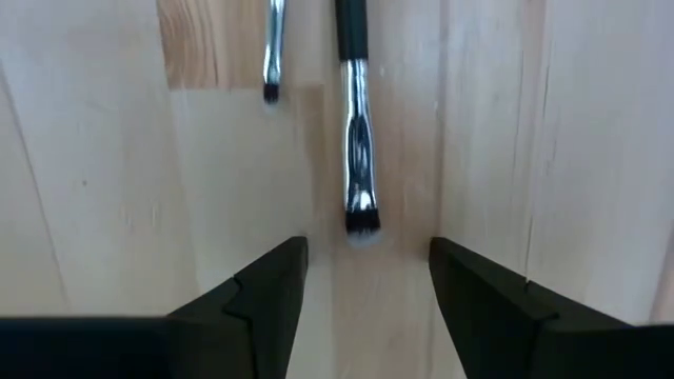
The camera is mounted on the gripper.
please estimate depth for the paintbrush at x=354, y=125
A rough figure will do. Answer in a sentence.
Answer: That's 0.10 metres.
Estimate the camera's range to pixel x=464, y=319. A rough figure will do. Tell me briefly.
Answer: Close to 0.08 metres.
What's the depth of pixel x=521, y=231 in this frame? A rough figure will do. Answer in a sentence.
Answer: That's 0.11 metres.
